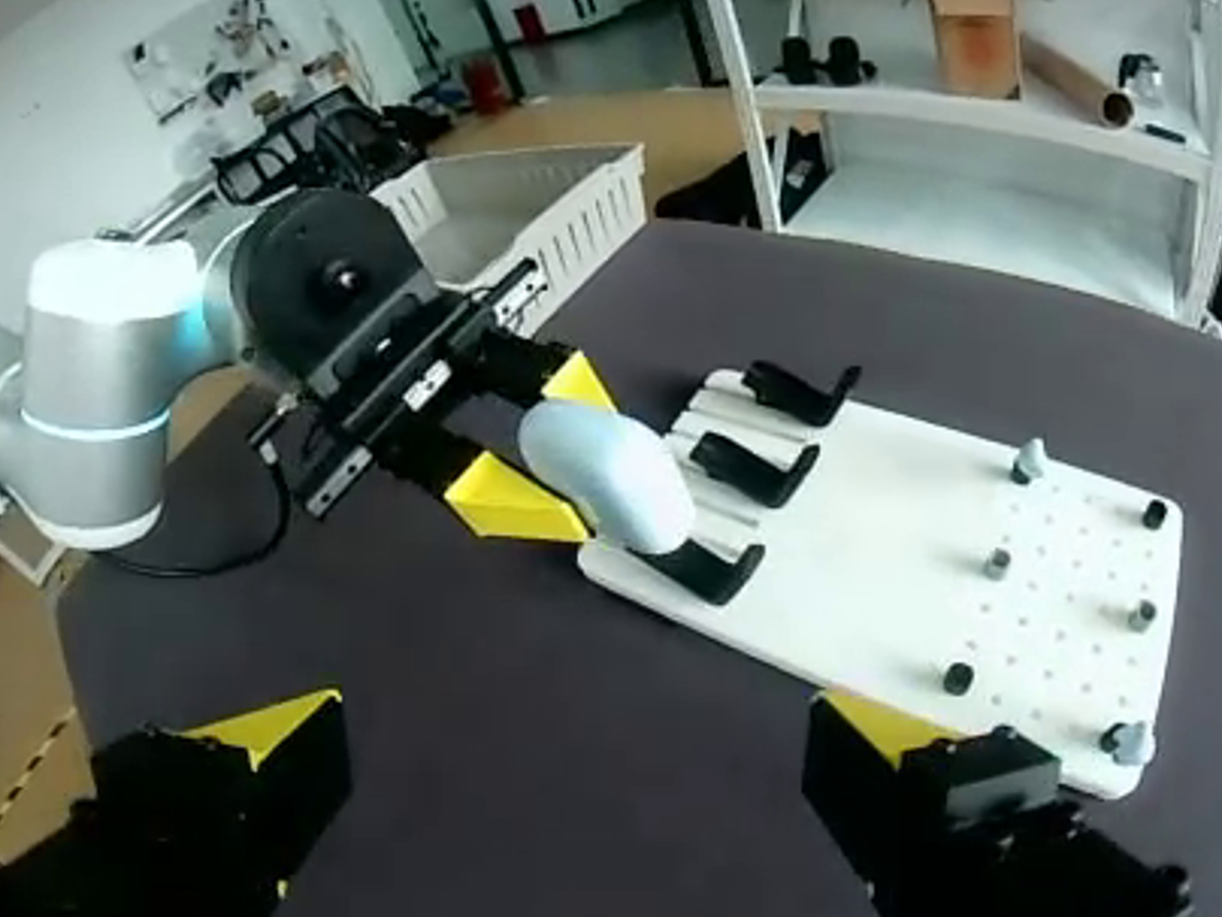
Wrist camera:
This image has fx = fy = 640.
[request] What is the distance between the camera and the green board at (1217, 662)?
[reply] I don't see any green board in this image.
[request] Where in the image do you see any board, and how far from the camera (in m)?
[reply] (875, 549), 0.284 meters
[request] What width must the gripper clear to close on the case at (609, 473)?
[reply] ~0.028 meters
